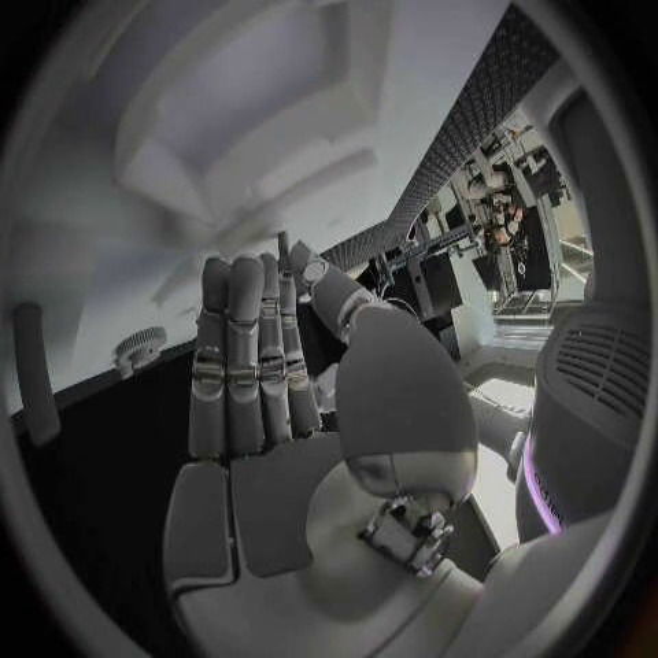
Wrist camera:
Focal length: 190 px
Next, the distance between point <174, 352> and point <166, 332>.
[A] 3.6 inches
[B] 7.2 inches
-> B
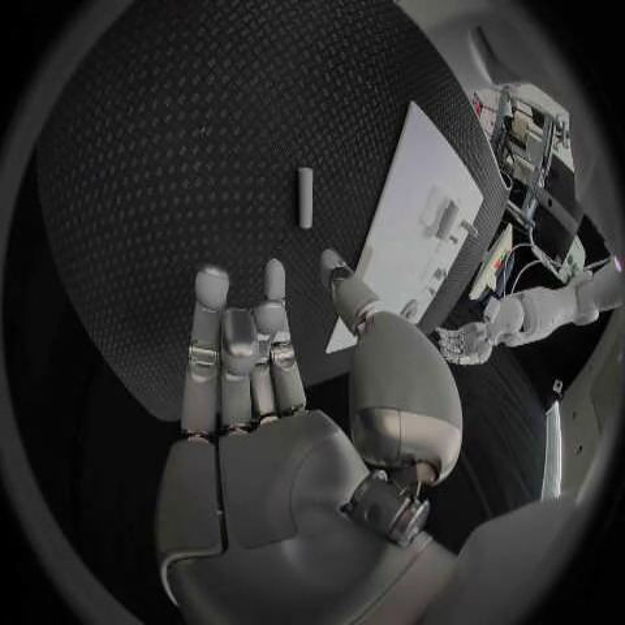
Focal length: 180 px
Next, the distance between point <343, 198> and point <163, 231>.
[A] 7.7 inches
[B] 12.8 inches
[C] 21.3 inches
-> A
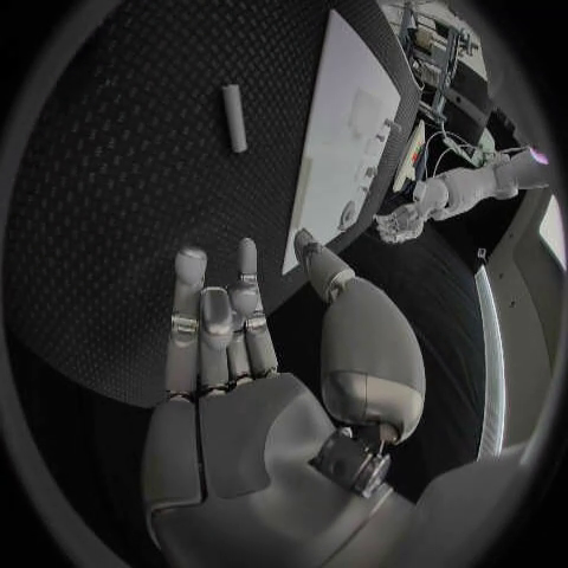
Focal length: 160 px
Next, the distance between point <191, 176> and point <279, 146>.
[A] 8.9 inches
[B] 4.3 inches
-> B
